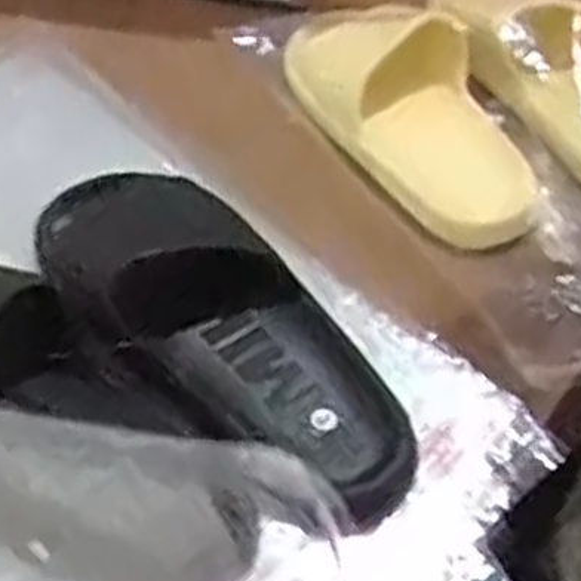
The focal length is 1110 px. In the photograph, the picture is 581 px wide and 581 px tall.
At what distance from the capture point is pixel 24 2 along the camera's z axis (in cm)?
86.0

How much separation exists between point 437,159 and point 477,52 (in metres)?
0.083

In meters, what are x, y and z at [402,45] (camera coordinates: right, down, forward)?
(0.075, -0.162, 0.750)

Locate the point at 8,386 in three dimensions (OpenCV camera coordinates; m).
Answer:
(-0.143, 0.049, 0.576)

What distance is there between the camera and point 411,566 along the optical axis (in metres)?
0.534

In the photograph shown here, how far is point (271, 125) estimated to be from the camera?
73.0 centimetres

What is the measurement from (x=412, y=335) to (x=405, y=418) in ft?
0.189

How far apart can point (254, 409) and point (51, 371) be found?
0.349ft

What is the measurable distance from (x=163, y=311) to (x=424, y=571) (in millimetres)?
192

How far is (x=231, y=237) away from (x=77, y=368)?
0.112 metres

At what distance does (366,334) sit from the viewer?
0.613 metres

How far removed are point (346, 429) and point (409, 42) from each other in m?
0.298

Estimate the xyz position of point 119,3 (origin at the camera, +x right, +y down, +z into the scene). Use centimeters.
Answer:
(-12.6, -21.1, 85.8)

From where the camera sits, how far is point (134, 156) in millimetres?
689

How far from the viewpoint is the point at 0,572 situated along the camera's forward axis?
20.97 inches

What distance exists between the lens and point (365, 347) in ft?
1.980

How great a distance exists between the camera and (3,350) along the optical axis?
1.906 feet

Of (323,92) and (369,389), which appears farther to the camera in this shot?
(323,92)

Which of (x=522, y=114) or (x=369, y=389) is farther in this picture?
(x=522, y=114)

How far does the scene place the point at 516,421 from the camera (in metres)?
0.594

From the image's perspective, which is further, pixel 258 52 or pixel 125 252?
pixel 258 52
